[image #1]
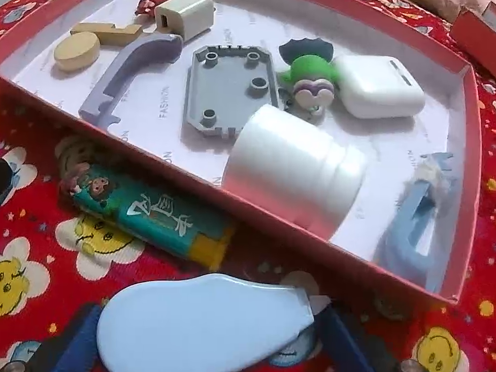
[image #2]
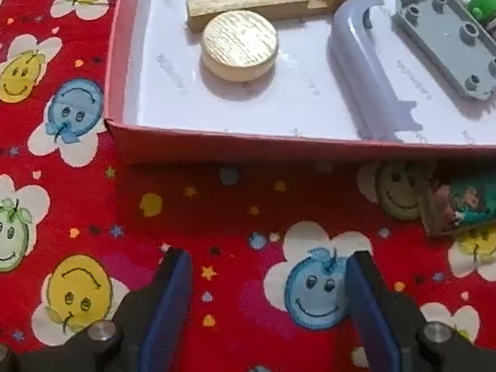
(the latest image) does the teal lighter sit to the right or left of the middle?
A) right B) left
A
